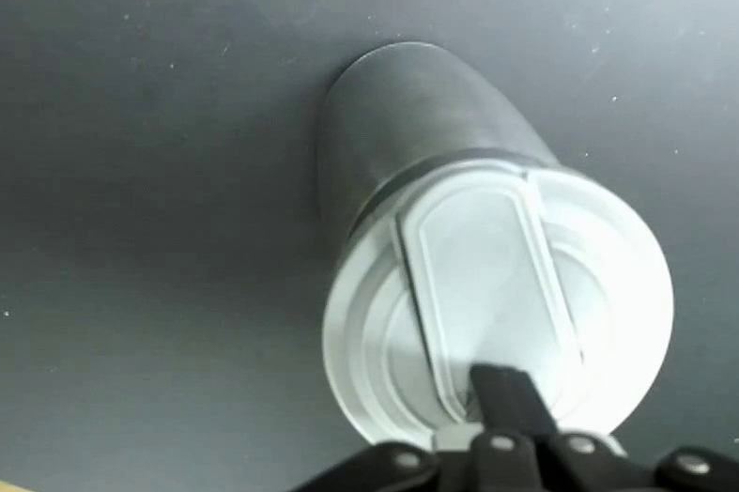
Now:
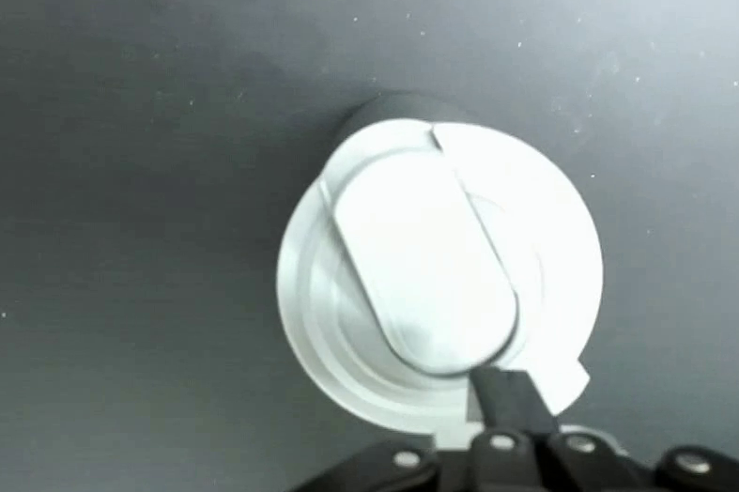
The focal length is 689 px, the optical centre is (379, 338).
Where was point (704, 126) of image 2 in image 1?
[733, 31]
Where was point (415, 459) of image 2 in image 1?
on the gripper
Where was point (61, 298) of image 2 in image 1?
[62, 290]
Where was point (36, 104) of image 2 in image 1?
[1, 86]
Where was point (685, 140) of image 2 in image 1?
[712, 49]
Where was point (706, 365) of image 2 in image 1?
out of view
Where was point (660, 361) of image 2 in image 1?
[692, 288]
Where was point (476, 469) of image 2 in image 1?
on the gripper
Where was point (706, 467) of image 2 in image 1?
on the gripper
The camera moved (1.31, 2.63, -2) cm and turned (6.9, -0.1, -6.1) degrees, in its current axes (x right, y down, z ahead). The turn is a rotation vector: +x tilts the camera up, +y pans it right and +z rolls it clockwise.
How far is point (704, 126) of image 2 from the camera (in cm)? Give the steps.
Match in image 1: (733, 31)
Lens distortion: small
Without the rotation = (733, 31) rotated by (-6.9, 0.1, 6.1) degrees = (745, 162)
Disparity in x = 745 - 704 = 41 px
Pixels from centre = 745 - 379 = 366 px
Depth = (focal length × move right - pixels from centre × move ahead) / disparity = (689 × 1.31 - 366 × (-2)) / 41 = (902.59 - (-732)) / 41 = 1634.59 / 41 = 39.9 cm
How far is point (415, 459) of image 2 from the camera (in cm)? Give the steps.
Match in image 1: it moves with the camera, so can't triangulate
Estimated depth ≈ 12.1 cm
